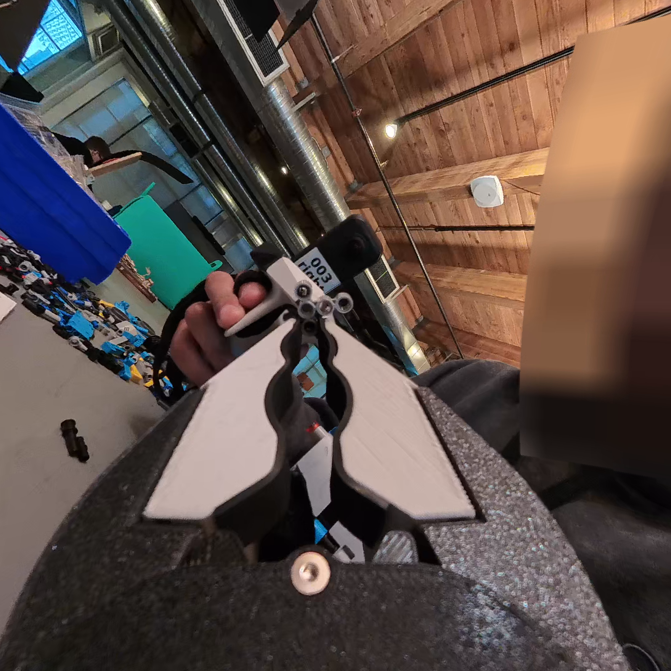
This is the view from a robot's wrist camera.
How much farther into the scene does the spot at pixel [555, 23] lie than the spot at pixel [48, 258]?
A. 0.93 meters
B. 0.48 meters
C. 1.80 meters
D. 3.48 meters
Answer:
C
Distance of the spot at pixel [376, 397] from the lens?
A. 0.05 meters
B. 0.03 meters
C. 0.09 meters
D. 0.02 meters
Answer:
C
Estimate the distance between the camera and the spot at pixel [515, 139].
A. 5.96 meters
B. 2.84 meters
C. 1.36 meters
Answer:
B
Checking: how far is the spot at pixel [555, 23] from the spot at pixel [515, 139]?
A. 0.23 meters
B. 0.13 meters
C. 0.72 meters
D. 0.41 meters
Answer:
C
